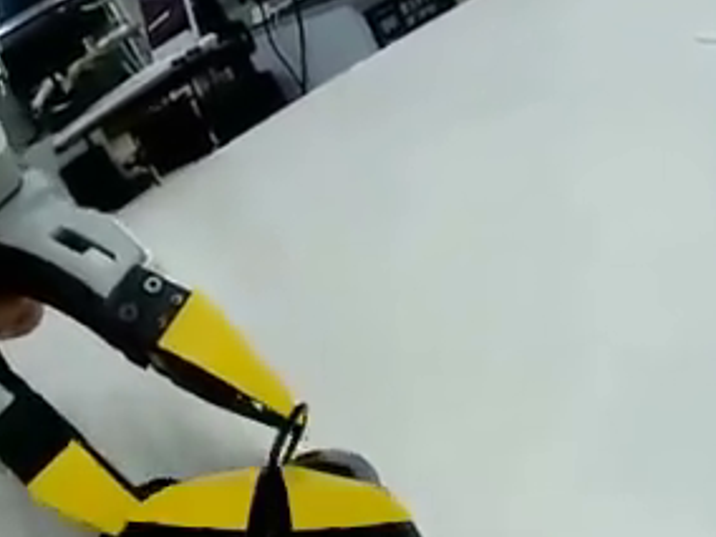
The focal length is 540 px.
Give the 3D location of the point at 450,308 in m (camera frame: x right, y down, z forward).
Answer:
(0.038, 0.017, 0.216)

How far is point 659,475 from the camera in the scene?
0.122 metres

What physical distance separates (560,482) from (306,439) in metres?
0.092

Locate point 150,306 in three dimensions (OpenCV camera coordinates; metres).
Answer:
(-0.062, 0.012, 0.151)

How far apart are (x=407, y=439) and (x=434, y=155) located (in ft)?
0.720

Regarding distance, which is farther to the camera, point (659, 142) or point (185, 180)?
point (185, 180)

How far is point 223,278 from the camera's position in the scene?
1.045 ft

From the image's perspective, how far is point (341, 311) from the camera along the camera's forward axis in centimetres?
24.5

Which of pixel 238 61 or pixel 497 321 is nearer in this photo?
pixel 497 321

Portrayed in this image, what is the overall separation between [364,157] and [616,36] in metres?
0.250

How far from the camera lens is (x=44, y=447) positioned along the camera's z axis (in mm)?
123

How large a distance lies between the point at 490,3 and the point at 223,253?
57.9cm

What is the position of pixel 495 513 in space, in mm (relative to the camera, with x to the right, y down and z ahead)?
(41, 68, 136)

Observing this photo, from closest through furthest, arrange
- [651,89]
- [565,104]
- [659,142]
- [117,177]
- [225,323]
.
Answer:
1. [225,323]
2. [659,142]
3. [651,89]
4. [565,104]
5. [117,177]

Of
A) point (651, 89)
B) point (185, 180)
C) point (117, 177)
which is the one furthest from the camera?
point (117, 177)

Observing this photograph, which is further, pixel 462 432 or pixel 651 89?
pixel 651 89

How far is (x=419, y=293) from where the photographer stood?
233 millimetres

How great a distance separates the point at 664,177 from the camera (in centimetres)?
22.2

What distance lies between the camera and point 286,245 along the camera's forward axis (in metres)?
0.323

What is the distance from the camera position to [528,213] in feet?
0.812

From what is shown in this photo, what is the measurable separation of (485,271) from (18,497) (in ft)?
0.798

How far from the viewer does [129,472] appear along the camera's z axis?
201mm

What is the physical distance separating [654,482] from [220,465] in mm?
149
